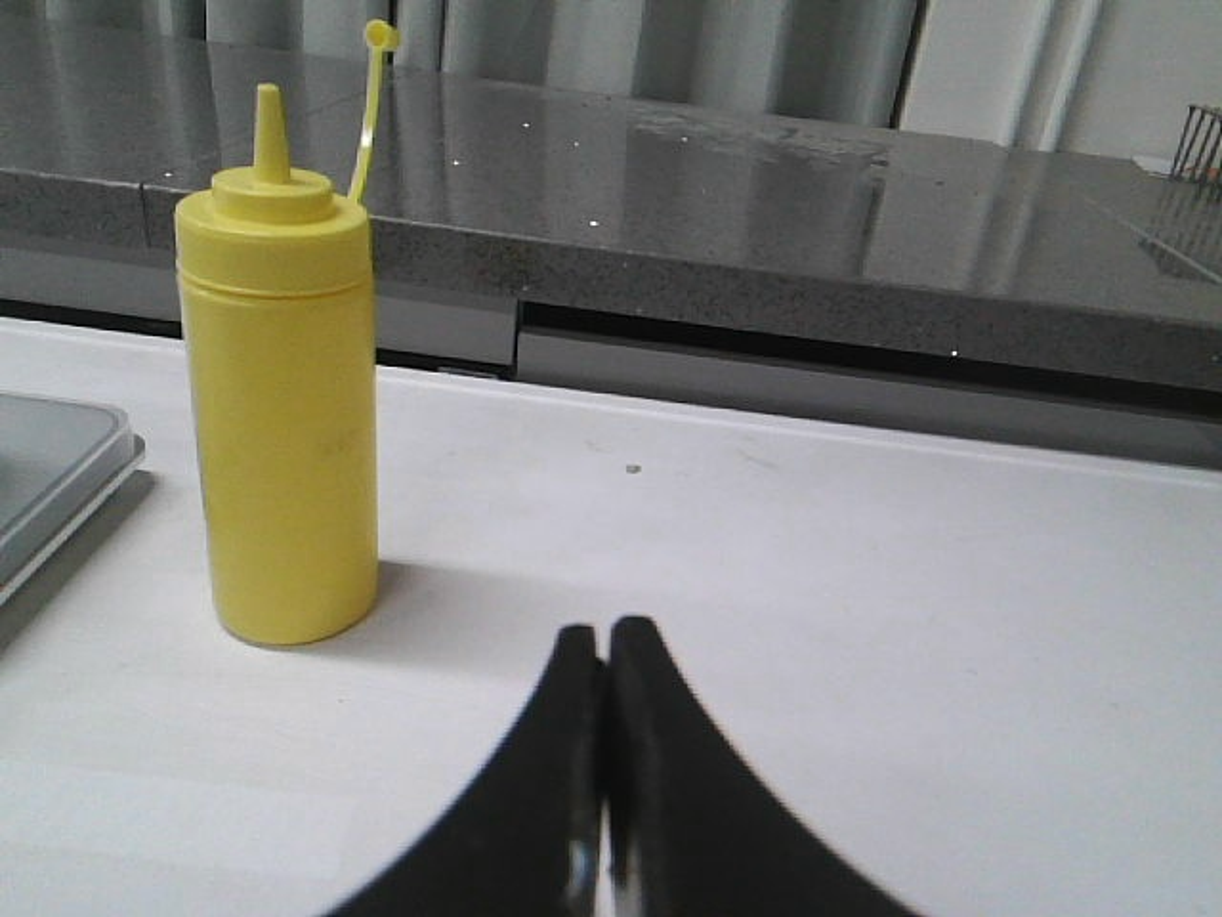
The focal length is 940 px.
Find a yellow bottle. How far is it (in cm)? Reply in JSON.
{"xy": [273, 249], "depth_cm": 29.1}
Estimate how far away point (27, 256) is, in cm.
58.6
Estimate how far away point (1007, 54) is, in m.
1.042
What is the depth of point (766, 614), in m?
0.411
